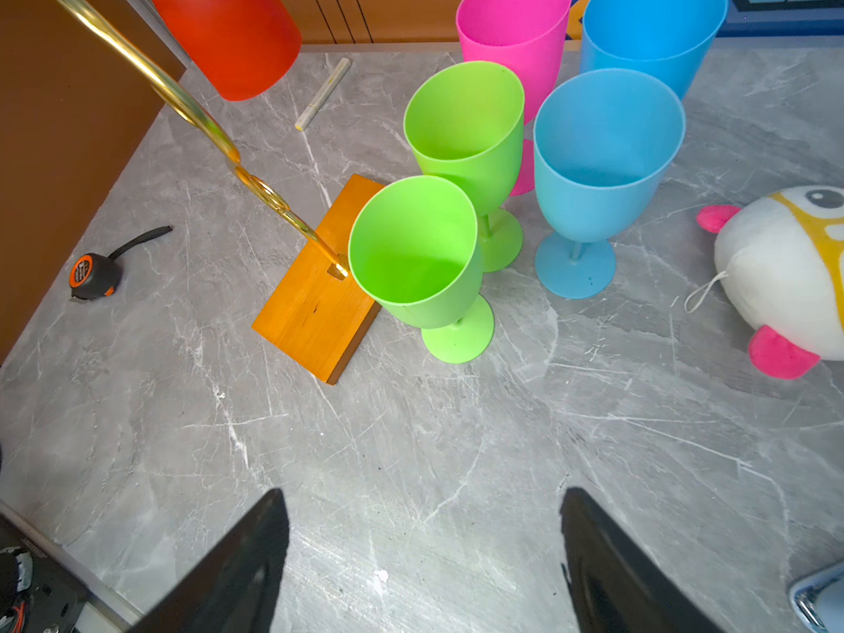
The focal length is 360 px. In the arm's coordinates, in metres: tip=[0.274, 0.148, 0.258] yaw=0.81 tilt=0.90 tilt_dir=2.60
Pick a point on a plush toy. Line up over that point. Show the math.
Plush toy: at (830, 260)
Spot straight below the gripper: (496, 477)
Offset right in the image: about 0.231 m
Offset up in the image: about 0.123 m
Image right, in the arm's axes = (cos(yaw), sin(yaw)) = (cos(0.81), sin(0.81)) = (0.689, 0.724)
Image up, in the arm's axes = (-sin(yaw), cos(yaw)) = (-0.724, 0.689)
Move = offset right * image right + offset up * image up = 0.231 * (0.689, 0.724) + 0.123 * (-0.724, 0.689) = (0.070, 0.252) m
New position = tip + move = (0.274, 0.148) + (0.070, 0.252) = (0.344, 0.400) m
Length of the move = sqrt(0.070^2 + 0.252^2) = 0.262 m
Lined up already (within 0.02 m)? 0.262 >= 0.02, so no
